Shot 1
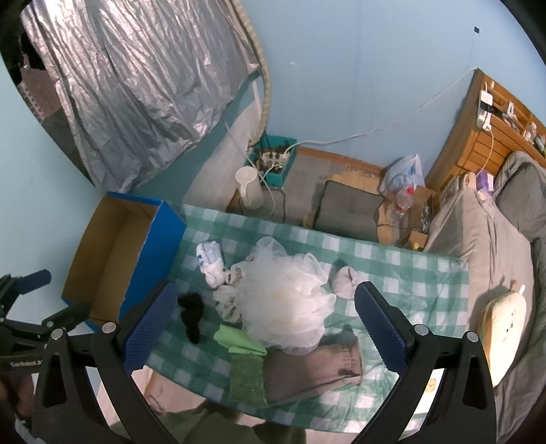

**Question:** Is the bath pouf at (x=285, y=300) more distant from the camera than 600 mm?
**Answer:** no

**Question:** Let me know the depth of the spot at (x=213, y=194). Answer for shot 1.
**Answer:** about 1100 mm

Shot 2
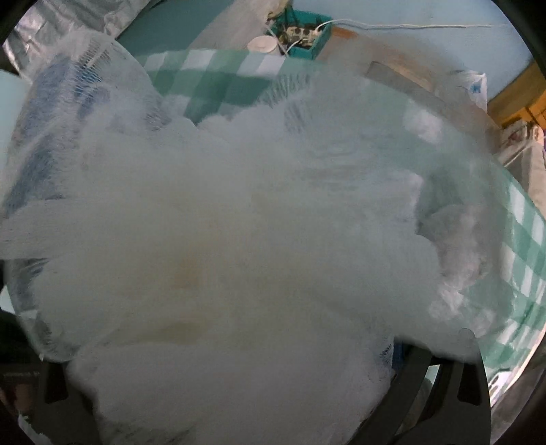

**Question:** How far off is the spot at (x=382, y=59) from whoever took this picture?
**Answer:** about 852 mm

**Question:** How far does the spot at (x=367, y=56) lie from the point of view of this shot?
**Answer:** about 882 mm

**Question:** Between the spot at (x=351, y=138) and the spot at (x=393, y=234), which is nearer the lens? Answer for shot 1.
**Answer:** the spot at (x=393, y=234)

